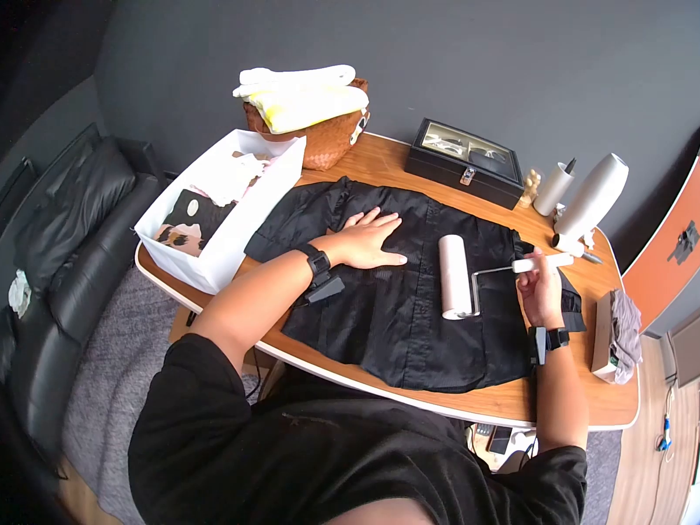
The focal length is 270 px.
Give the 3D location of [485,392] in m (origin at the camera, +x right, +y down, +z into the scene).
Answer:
(0.218, 0.220, 0.367)

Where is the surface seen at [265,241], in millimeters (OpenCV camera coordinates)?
(-163, -39, 500)

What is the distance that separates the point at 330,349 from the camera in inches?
15.92

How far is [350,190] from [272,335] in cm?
35.0

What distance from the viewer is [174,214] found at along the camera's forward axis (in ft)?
1.44

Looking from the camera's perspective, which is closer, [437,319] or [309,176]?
[437,319]

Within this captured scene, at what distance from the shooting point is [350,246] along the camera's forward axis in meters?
0.45

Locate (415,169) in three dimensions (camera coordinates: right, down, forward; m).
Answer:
(0.172, -0.251, 0.675)

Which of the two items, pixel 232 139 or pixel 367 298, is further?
pixel 232 139

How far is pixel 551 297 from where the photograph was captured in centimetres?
36.1

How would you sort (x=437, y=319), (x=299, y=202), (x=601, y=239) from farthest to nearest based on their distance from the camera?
(x=601, y=239) → (x=299, y=202) → (x=437, y=319)

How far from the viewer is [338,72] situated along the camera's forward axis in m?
0.50

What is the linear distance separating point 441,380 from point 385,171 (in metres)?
0.52

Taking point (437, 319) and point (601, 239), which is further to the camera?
point (601, 239)

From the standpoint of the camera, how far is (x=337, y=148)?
64.9 centimetres

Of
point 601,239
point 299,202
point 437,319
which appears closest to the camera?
point 437,319

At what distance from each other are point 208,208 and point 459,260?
1.631 ft

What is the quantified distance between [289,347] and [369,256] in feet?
0.67

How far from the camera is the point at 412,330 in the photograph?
1.425ft

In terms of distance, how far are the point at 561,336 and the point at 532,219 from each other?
17.04 inches

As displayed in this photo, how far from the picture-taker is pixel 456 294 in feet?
1.43

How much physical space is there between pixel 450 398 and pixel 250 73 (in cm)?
75.5

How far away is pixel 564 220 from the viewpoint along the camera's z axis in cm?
56.8
